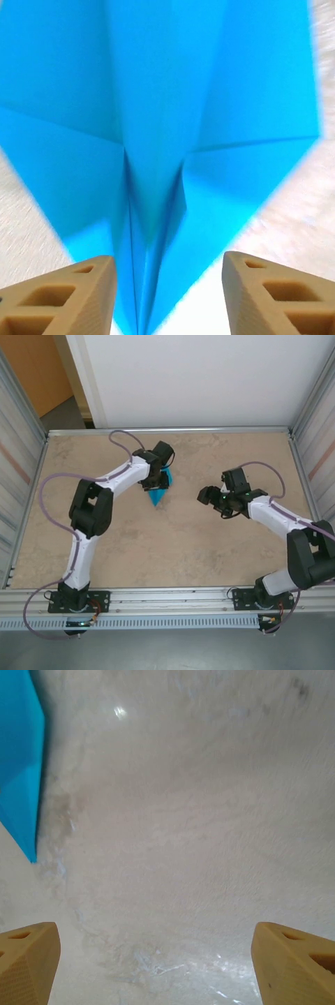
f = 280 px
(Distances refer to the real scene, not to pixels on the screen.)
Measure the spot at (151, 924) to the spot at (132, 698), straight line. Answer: 15.6 centimetres.
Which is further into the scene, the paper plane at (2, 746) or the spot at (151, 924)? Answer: The paper plane at (2, 746).
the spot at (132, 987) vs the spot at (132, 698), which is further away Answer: The spot at (132, 987).
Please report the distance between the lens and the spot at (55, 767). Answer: 23.3 centimetres.
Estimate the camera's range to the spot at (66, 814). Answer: 23.1 centimetres.
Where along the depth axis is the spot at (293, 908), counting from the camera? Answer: 14.5 centimetres.
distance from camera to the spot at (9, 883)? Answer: 29.3 centimetres.
